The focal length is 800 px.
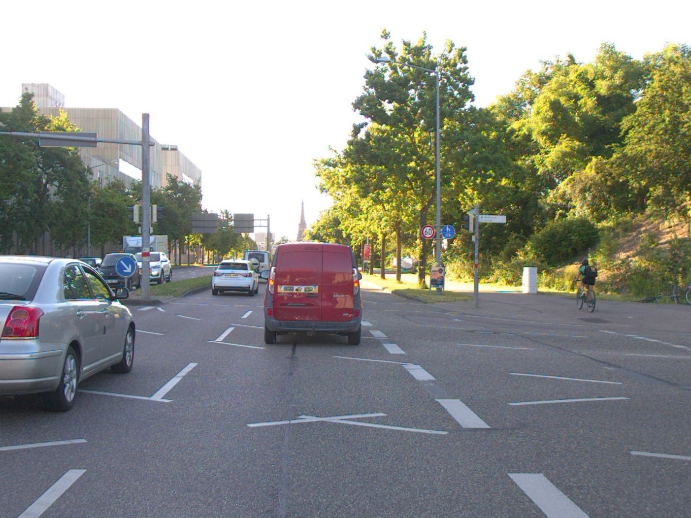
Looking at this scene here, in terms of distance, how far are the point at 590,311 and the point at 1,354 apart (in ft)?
72.7

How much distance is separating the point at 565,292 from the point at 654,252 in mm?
4724

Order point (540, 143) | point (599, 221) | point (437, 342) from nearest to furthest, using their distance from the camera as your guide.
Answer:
point (437, 342) → point (599, 221) → point (540, 143)

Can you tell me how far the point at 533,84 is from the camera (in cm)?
6128

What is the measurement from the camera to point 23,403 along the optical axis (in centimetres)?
709

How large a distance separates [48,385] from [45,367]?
233 mm

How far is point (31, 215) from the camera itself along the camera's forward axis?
55825 mm

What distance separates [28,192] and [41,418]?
173ft

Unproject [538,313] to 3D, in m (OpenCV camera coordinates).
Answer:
(6.11, 1.66, 25.50)

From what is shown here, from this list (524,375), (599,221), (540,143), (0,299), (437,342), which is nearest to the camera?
(0,299)

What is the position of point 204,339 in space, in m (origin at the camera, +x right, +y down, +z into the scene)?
(-2.61, 1.42, 14.64)

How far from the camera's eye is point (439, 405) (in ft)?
27.0

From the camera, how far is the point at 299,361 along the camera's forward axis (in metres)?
11.7

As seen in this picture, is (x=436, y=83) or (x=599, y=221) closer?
(x=436, y=83)

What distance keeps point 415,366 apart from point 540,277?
3047 centimetres

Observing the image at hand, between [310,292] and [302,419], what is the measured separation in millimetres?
6119

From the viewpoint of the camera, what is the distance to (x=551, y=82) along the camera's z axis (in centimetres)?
5365

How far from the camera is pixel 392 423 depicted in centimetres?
731

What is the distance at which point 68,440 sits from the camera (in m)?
6.44

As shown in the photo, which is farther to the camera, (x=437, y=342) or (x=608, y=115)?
(x=608, y=115)

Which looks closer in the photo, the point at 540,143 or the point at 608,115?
the point at 608,115

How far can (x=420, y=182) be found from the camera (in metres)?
41.8

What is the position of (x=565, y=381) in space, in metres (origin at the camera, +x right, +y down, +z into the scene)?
(2.75, 1.46, 10.08)
